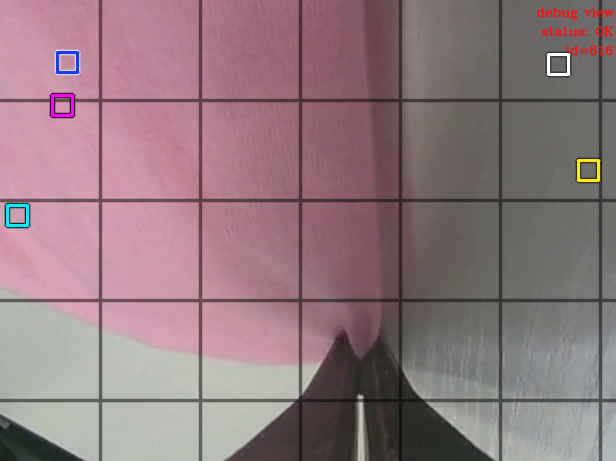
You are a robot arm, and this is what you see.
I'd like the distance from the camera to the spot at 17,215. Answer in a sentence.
That's 19.3 cm.
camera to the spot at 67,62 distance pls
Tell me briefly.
Estimated at 13.9 cm.
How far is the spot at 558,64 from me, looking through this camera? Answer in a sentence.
It's about 8.7 cm away.
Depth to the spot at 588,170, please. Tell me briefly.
9.3 cm.
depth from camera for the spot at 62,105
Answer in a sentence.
The camera is 14.8 cm from the spot at 62,105.
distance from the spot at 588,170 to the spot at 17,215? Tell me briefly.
Estimated: 15.9 cm.
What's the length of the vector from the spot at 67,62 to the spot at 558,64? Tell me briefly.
roughly 9.8 cm
